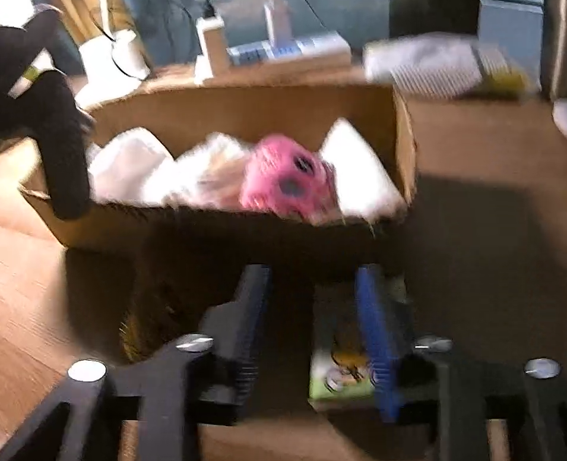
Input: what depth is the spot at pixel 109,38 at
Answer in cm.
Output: around 42.5 cm
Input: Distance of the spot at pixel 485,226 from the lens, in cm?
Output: around 21.7 cm
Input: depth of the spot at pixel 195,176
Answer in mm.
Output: around 240 mm
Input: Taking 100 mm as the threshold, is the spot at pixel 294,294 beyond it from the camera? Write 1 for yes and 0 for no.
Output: 1
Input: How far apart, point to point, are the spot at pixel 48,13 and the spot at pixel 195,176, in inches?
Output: around 5.6 in
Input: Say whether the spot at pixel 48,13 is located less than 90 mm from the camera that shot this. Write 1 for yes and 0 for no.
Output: 0
